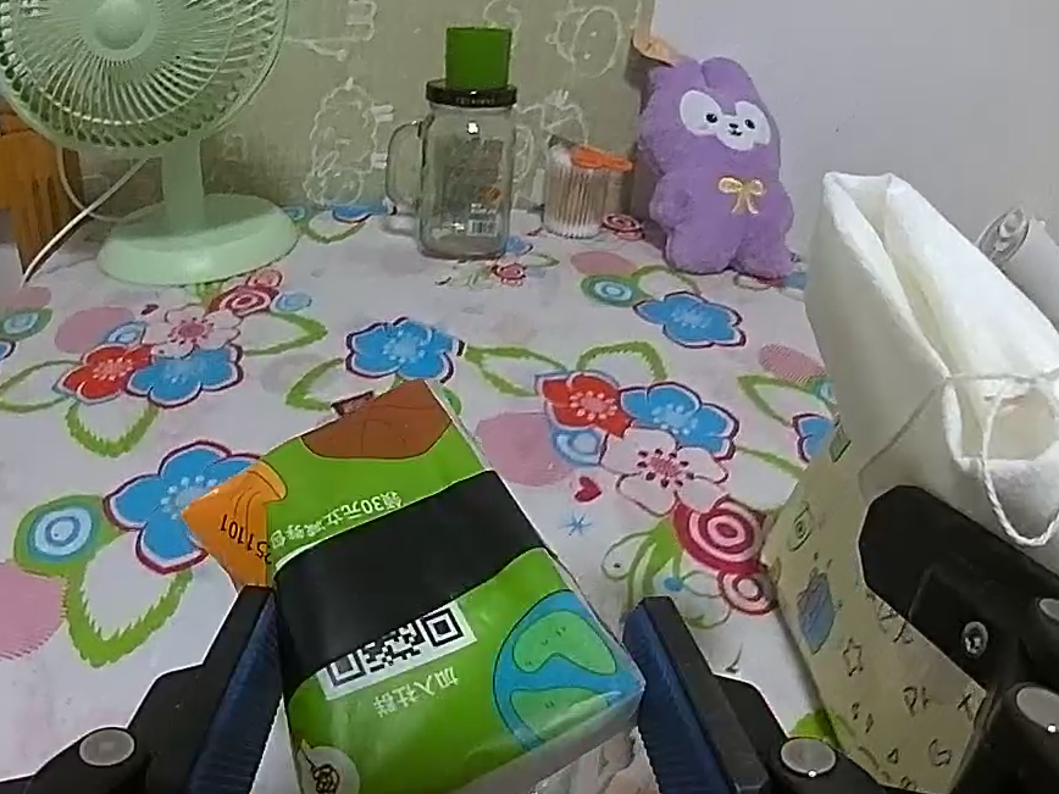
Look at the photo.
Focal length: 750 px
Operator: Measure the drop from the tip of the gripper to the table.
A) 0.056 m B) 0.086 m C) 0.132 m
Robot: C)
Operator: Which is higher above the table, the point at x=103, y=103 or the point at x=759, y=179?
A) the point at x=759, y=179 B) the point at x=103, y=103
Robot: B)
